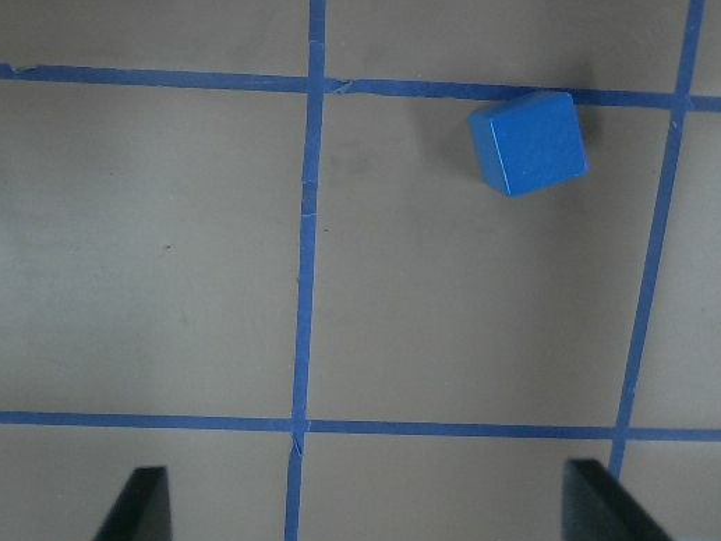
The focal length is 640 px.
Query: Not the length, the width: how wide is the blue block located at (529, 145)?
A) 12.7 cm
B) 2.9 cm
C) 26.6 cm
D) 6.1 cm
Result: D
